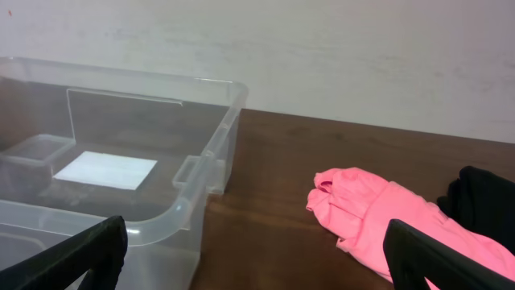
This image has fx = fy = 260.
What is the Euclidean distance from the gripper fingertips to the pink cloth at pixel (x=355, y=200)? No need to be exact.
Approximately 238 mm
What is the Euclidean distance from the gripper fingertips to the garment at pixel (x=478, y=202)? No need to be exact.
Approximately 349 mm
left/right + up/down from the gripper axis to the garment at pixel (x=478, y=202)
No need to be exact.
269 mm to the right; 123 mm down
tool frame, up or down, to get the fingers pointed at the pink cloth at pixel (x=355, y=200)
Down
